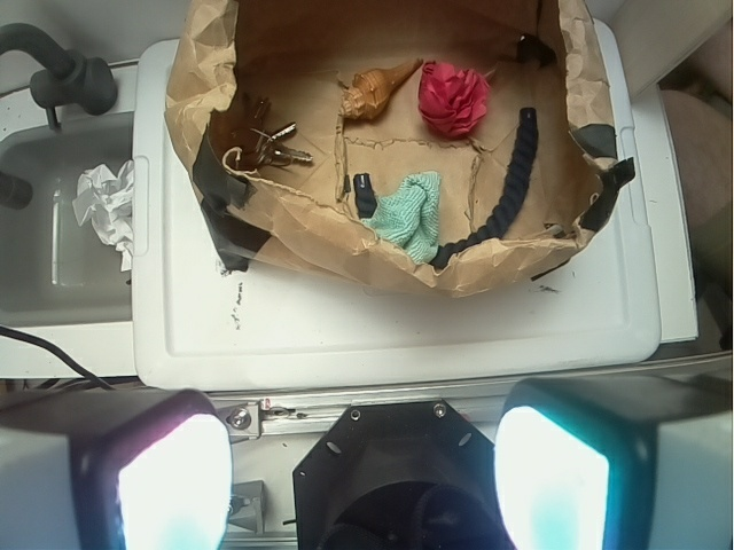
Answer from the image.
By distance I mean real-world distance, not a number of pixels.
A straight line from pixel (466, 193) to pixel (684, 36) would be 18.8 centimeters long.
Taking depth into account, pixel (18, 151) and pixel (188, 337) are 25.5 centimeters apart.
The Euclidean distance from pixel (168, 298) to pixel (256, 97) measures 17.9 centimeters.
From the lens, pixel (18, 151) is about 33.0 centimeters away.
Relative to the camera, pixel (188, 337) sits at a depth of 29.4 centimeters.
